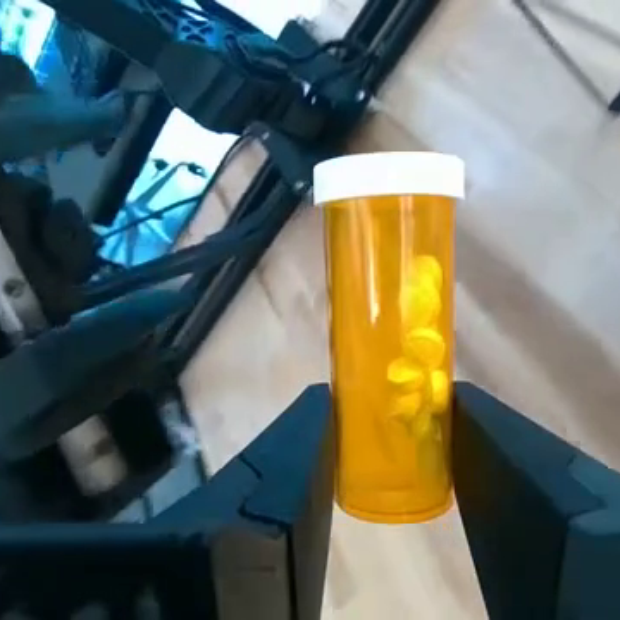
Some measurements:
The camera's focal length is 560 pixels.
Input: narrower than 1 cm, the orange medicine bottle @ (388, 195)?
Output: no
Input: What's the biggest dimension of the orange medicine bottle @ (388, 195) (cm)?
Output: 6.2 cm
